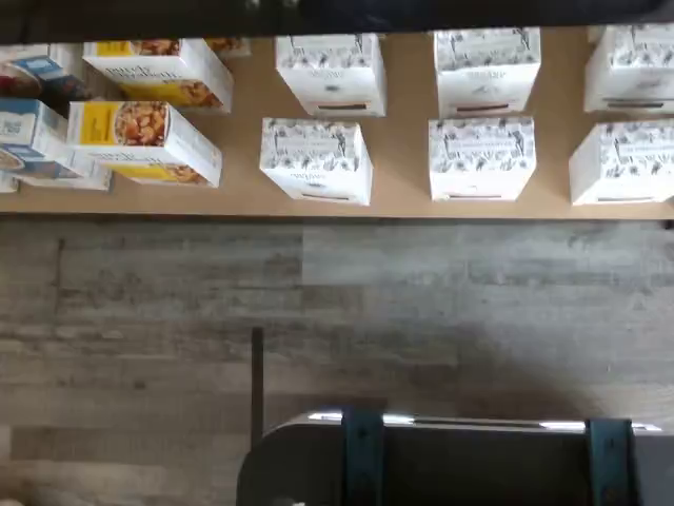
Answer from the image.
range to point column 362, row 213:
953mm.
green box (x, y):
Not in this picture.
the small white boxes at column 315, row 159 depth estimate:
776mm.
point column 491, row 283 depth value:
978mm.
